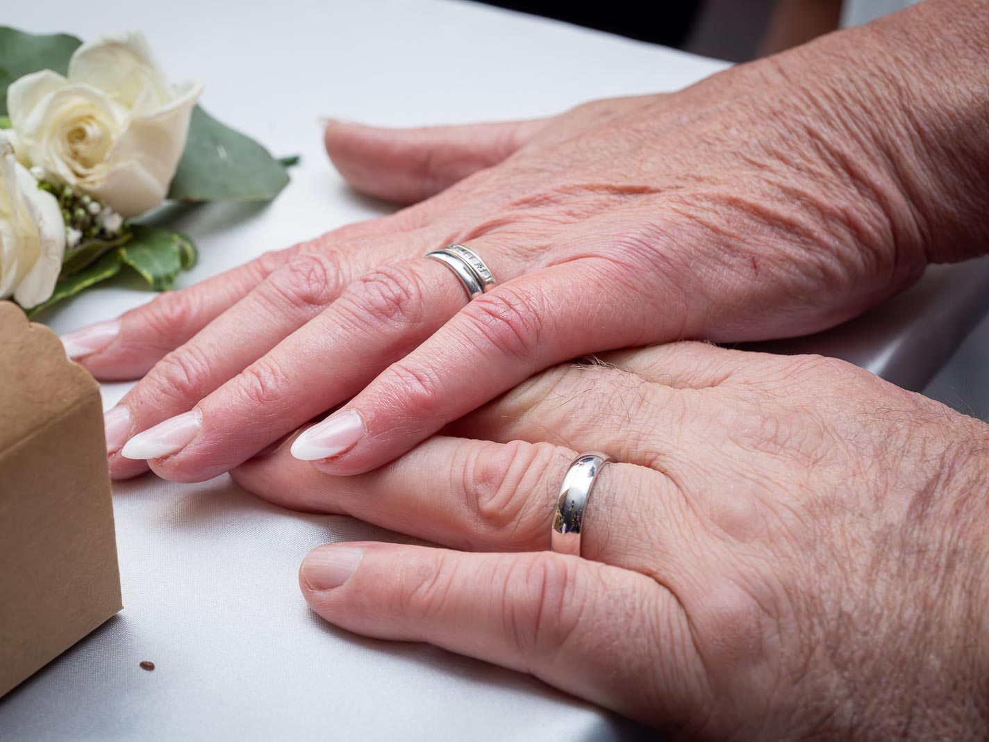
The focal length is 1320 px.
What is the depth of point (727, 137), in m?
0.331
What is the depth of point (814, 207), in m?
0.315
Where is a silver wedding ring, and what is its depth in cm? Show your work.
Pixel: (575, 501)
Edge pixels: (559, 554), (592, 451)
Span in the image = √((592 - 559)² + (554 - 451)²) = 108 px
Real span ≈ 2.1 cm
Distance from the camera = focal length × real span / span in the image = 1320 × 2.1 / 108 = 25.7 cm
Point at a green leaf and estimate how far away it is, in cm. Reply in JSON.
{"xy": [5, 63], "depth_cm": 36.1}
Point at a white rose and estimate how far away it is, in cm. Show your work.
Pixel: (105, 122)
Edge pixels: (10, 87), (181, 151)
Span in the image = √((181 - 10)² + (151 - 87)²) = 183 px
Real span ≈ 4.6 cm
Distance from the camera = focal length × real span / span in the image = 1320 × 4.6 / 183 = 33.2 cm
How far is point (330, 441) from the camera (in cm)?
27.0
